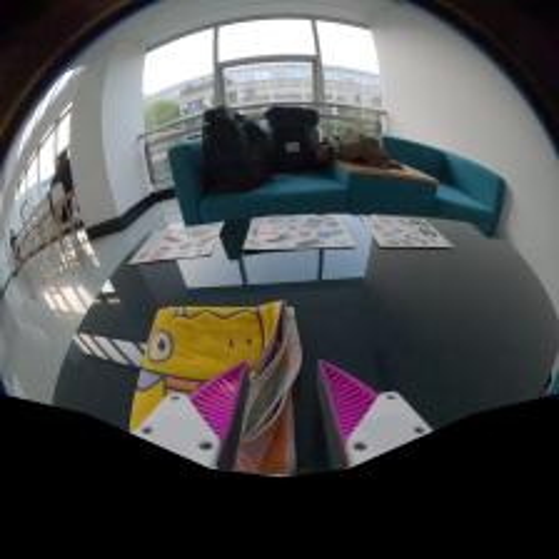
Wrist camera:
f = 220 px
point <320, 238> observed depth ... 40.8 centimeters
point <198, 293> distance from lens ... 30.8 centimeters
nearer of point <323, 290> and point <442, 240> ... point <323, 290>
